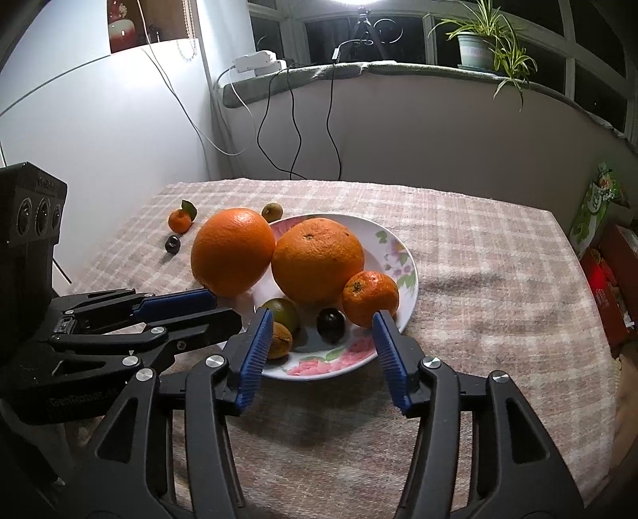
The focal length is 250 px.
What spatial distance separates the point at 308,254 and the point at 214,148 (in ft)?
2.262

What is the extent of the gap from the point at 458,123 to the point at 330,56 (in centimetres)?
101.4

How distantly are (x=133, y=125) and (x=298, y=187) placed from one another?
1.466 ft

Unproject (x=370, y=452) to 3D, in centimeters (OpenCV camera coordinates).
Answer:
(3.2, 12.7, 11.6)

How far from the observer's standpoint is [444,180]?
58.1cm

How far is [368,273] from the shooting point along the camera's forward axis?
0.535 feet

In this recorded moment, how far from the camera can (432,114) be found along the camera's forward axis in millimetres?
478

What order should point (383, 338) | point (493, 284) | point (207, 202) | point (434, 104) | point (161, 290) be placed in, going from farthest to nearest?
1. point (434, 104)
2. point (207, 202)
3. point (161, 290)
4. point (493, 284)
5. point (383, 338)

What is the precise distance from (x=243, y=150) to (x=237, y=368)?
759mm

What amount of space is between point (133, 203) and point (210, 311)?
0.526 meters

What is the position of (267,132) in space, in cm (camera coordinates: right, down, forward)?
(-14.9, -33.8, 62.8)

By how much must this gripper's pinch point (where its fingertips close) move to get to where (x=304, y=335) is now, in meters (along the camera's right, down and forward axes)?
(-0.013, 0.027, 0.051)

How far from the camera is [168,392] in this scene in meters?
0.061

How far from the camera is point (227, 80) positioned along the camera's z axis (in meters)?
0.601

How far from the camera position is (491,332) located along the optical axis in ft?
0.537

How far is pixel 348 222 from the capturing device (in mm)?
253

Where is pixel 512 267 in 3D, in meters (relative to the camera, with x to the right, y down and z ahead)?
(0.211, 0.017, 0.210)

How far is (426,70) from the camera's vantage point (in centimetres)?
41.1

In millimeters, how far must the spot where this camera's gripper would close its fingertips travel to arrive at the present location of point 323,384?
65

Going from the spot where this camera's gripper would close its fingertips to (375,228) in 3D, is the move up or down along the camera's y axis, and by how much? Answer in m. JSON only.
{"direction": "up", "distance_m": 0.060}

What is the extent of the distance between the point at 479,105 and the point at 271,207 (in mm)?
537

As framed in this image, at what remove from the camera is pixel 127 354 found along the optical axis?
75 millimetres

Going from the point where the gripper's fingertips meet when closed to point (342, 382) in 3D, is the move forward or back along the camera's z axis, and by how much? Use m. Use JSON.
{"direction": "forward", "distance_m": 0.029}

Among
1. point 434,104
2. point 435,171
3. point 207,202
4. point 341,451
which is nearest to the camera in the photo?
point 341,451

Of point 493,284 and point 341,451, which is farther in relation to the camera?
point 493,284

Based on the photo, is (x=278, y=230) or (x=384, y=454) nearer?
(x=384, y=454)

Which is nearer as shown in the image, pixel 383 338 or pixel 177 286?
pixel 383 338
